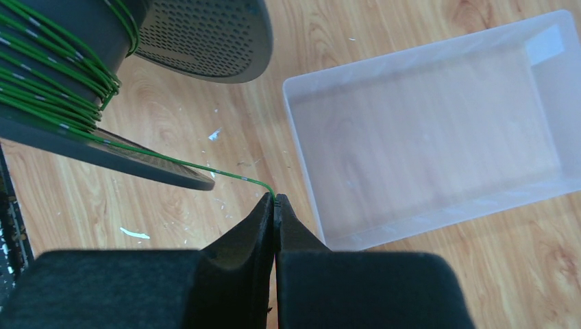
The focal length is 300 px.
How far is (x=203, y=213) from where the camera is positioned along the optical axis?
323 mm

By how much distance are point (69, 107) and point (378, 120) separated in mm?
292

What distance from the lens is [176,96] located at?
0.329m

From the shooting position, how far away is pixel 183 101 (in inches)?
12.97

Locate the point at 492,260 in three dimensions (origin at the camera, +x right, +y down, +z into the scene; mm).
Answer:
(230, 110, 328)

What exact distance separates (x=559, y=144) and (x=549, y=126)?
0.076ft

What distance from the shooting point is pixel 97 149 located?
96mm

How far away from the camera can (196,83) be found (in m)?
0.330

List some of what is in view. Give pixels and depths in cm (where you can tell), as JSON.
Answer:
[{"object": "green cable", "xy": [226, 172]}, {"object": "spool", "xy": [58, 77], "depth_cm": 10.0}, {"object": "clear plastic bin", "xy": [438, 130]}]

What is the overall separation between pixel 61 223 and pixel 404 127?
1.295 feet

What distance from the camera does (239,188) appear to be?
1.068ft

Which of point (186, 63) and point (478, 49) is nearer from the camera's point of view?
point (186, 63)

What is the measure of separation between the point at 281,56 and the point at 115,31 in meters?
0.237

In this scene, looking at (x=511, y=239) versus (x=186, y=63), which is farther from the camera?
(x=511, y=239)

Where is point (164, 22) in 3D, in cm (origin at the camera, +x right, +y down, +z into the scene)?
(-5.5, -6.3, 13.1)

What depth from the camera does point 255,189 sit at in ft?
1.069

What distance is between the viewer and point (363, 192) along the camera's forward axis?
32.7 centimetres

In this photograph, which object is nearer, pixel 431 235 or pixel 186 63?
pixel 186 63
